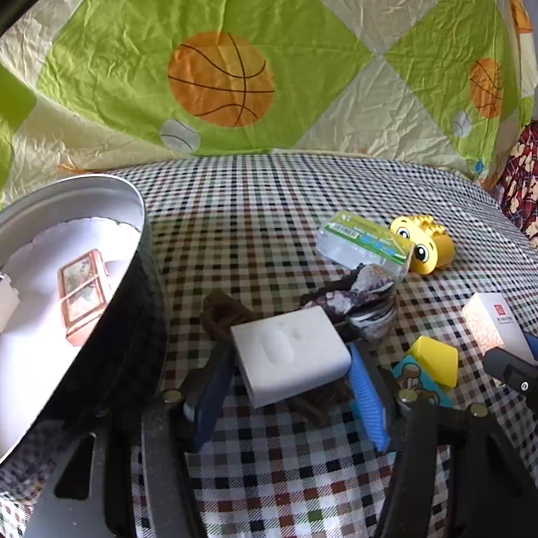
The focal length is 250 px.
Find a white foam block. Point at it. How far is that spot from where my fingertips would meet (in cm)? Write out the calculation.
Where the fingertips would meet: pixel (288, 348), depth: about 13.1 cm
White foam block: pixel (291, 354), depth: about 10.7 cm
Ahead = object depth - fingertip depth = 10.7 - 13.1 = -2.4 cm
Right of the fingertips: about 0.1 cm
Down from the fingertips: about -0.4 cm
Distance = sqrt(ahead^2 + right^2 + down^2) = sqrt((-2.4)^2 + 0.1^2 + (-0.4)^2) = 2.4 cm
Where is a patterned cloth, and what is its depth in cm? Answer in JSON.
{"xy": [235, 224], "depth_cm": 23.2}
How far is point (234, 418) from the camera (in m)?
0.114
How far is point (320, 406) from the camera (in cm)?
11.3
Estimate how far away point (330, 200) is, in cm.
28.7
